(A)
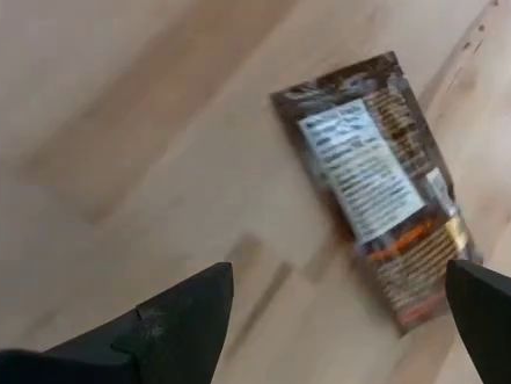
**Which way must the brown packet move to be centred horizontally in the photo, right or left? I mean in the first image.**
Left

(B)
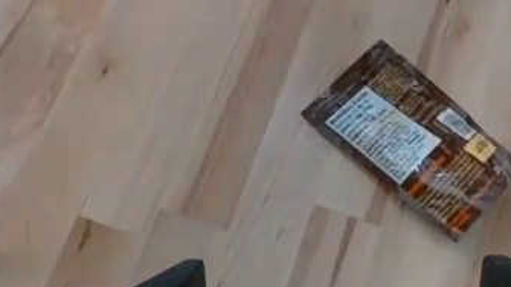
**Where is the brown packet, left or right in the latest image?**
Right

